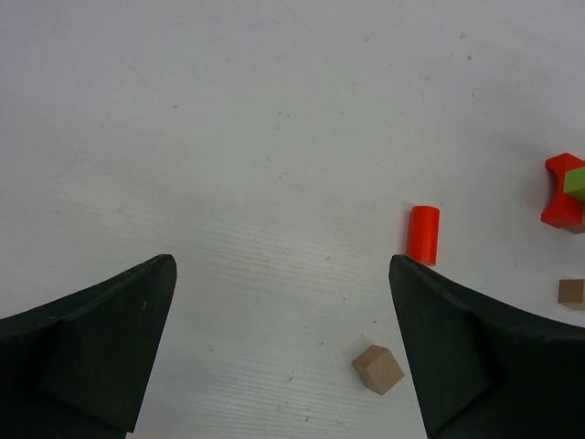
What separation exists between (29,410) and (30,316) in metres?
0.022

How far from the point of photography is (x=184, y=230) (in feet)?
0.884

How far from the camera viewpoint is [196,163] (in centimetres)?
28.3

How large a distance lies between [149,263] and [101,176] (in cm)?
16.3

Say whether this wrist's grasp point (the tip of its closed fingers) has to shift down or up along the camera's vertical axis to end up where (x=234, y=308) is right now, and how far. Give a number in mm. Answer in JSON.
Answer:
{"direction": "down", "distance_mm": 41}

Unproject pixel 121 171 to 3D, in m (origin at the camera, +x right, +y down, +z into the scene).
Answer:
(-0.133, -0.038, 0.265)

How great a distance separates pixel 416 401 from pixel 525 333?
272mm

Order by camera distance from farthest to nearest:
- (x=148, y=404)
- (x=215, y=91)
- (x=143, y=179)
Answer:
(x=215, y=91) → (x=143, y=179) → (x=148, y=404)

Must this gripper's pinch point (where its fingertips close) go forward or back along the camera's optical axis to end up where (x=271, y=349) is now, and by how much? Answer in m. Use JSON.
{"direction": "forward", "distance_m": 0.122}

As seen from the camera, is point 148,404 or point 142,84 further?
point 142,84

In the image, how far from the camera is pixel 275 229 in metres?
0.291

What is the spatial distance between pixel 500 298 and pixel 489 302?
299mm

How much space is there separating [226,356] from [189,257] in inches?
3.05

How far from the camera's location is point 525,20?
0.453 metres

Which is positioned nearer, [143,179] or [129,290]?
[129,290]

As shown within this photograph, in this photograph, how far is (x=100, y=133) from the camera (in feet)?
0.873

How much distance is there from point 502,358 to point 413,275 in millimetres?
53

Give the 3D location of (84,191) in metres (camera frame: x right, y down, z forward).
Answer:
(-0.154, -0.022, 0.254)

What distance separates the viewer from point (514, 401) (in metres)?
0.065

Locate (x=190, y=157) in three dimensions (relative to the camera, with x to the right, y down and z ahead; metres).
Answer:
(-0.086, -0.051, 0.283)

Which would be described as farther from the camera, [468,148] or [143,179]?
[468,148]

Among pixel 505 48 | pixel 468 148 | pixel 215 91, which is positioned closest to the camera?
pixel 215 91

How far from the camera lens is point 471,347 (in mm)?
80

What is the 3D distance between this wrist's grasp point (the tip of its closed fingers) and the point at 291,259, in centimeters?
14.2

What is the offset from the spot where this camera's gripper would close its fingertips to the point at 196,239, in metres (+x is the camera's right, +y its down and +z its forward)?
(-0.070, -0.012, 0.122)

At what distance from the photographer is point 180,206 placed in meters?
0.272

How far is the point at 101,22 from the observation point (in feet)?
0.935
